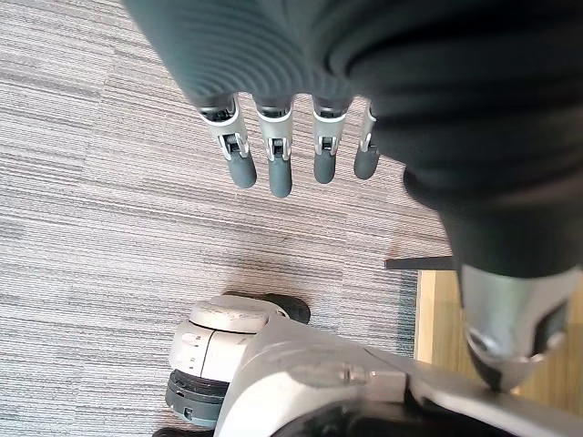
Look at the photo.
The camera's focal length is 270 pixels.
(1) Depth ordering question: the surface at (96, 366) in front of the surface at (411, 345) relative to the camera?
Solution: yes
(2) Which one is farther, camera-wise: the surface at (183, 293) or the surface at (248, 27)?
Solution: the surface at (183, 293)
(3) how far is the surface at (248, 27) from the surface at (295, 205) in real life
Solution: roughly 52.6 cm
(4) If you stretched a string from the surface at (486, 413) straight to the surface at (96, 366), how long would it be?
Solution: roughly 62.3 cm
